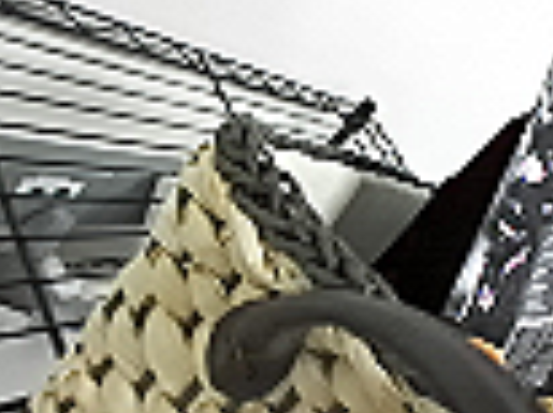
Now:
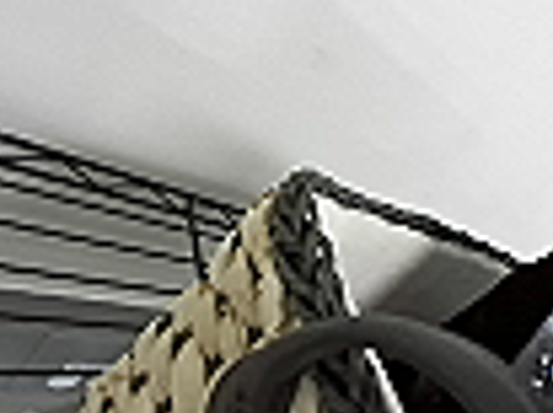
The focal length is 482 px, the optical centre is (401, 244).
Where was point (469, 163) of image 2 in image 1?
out of view
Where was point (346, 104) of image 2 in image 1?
out of view
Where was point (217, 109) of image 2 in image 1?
out of view
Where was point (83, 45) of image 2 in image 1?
out of view
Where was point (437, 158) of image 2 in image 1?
out of view
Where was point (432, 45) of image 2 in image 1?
out of view
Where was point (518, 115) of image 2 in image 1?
out of view
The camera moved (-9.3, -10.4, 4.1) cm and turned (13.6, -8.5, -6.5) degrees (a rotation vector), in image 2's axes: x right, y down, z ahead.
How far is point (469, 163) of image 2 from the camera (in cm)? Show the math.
Same point in image 1: out of view, so can't triangulate
Depth by eye ≈ 58.3 cm
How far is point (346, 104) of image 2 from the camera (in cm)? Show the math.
Same point in image 1: out of view, so can't triangulate
Depth by eye ≈ 44.6 cm
